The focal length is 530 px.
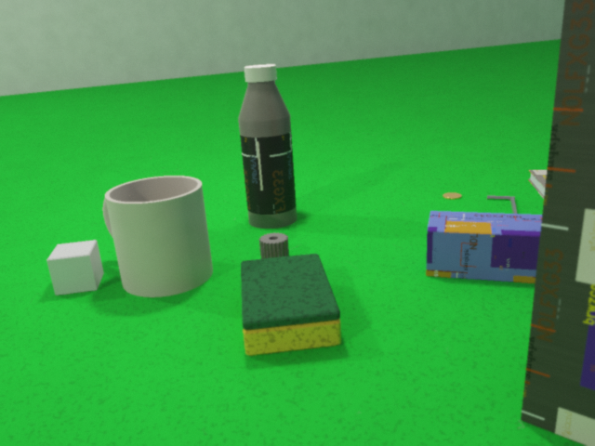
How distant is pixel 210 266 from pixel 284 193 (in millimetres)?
123

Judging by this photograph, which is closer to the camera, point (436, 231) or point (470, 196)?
point (436, 231)

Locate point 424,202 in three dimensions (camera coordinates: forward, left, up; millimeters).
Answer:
(575, -139, 23)

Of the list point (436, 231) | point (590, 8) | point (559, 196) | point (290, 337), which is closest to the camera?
point (590, 8)

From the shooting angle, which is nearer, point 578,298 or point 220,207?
point 578,298

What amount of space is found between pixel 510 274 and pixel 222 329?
0.21 meters

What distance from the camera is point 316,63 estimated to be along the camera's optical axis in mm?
2818

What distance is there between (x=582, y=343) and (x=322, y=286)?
0.536 feet

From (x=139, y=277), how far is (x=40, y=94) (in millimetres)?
2033

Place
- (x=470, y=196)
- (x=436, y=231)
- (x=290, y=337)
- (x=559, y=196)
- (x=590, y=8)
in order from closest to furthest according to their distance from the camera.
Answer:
(x=590, y=8)
(x=559, y=196)
(x=290, y=337)
(x=436, y=231)
(x=470, y=196)

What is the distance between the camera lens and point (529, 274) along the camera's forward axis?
385 millimetres

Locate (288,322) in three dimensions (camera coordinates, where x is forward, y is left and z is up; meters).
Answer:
(0.316, 0.005, -0.060)

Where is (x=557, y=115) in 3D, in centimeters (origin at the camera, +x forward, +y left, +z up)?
(20.5, -10.1, 4.2)

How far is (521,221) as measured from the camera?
40.0cm

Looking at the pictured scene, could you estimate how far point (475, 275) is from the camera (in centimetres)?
39.7

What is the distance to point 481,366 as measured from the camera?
300mm

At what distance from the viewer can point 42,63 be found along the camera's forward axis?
2.21 meters

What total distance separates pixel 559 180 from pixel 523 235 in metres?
0.18

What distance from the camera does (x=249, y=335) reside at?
1.038 ft

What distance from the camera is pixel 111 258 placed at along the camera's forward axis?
48.1 centimetres

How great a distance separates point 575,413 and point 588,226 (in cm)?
9.0

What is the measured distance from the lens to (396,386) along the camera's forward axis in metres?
0.29
